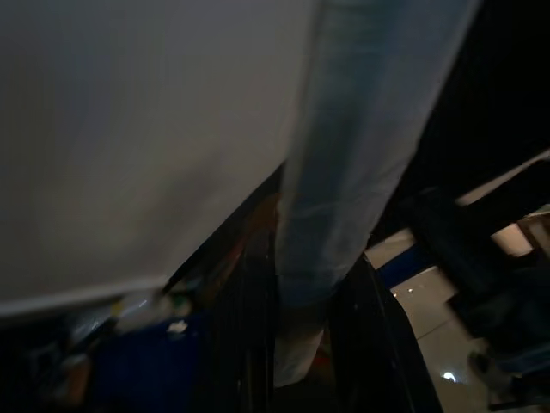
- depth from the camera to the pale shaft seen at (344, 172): 6 centimetres
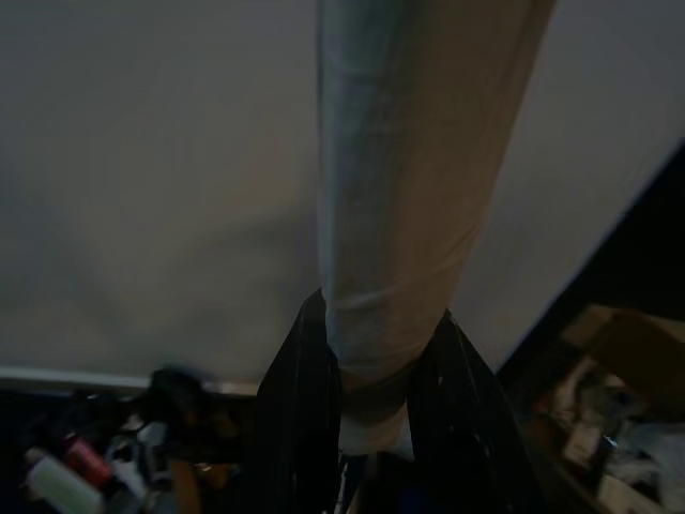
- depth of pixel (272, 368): 7 centimetres
